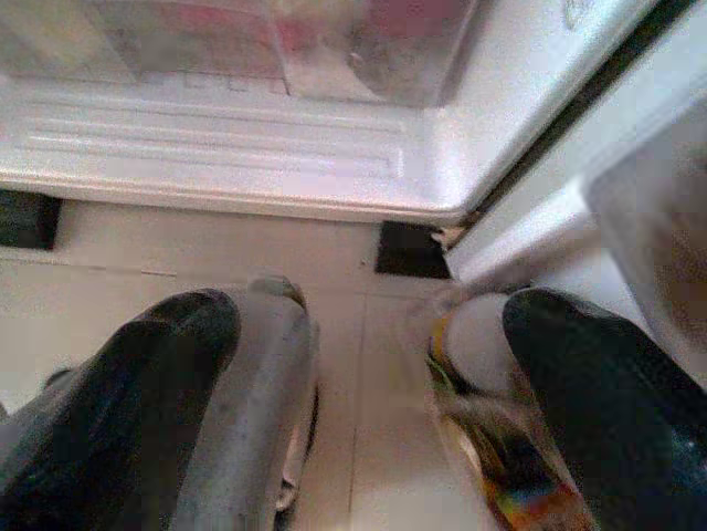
Euclidean the point at x=584, y=372–the tiled floor at x=363, y=466 ... 50.2 centimetres.
farther target (the tiled floor at x=363, y=466, the point at x=423, y=51) ... The tiled floor at x=363, y=466.
real distance the point at x=81, y=166 to the point at x=45, y=131 ... 6.1 centimetres.
the point at x=379, y=247 observed depth ... 54.3 centimetres.
